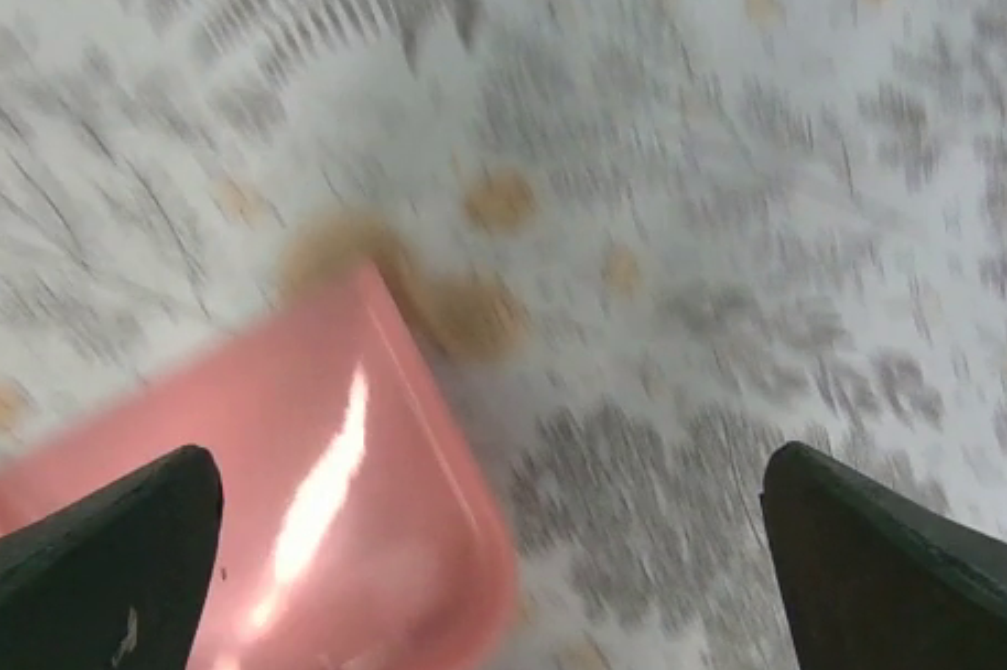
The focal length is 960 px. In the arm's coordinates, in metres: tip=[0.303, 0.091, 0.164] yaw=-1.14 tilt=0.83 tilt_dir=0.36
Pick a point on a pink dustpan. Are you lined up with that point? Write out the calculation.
Pink dustpan: pixel (311, 541)
Spot straight below the gripper: (461, 383)
Gap right in the picture ≈ -0.050 m
Gap up in the picture ≈ -0.051 m
Picture right, in the arm's axes = (cos(yaw), sin(yaw)) = (cos(-1.14), sin(-1.14)) = (0.418, -0.909)
Picture up, in the arm's axes = (-sin(yaw), cos(yaw)) = (0.909, 0.418)
Move = gap right · picture right + gap up · picture up = -0.050 · (0.418, -0.909) + (-0.051) · (0.909, 0.418) = (-0.067, 0.024) m
Goal = tip + move = (0.303, 0.091) + (-0.067, 0.024) = (0.236, 0.115) m
Length of the move = √((-0.067)² + 0.024²) = 0.071 m
Lined up (within 0.02 m)? 0.071 ≥ 0.02, so no
